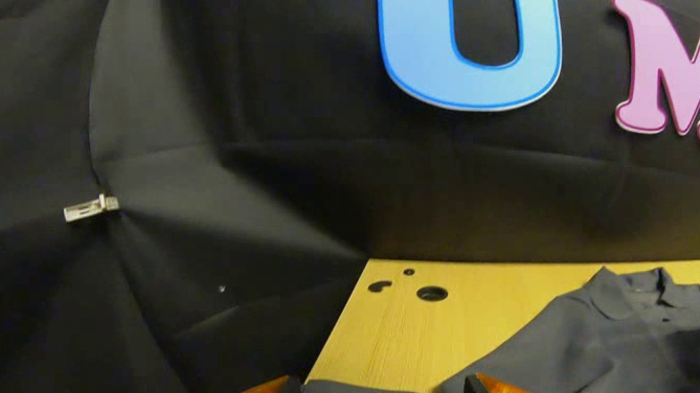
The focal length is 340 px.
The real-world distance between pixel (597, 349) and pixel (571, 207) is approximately 297 mm.
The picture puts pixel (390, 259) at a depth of 656 mm.
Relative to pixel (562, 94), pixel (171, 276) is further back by 72 mm.
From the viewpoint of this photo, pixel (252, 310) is 577 mm away.
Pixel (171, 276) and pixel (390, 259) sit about 422 mm from each other.
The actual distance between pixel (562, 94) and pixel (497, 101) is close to 115 mm.
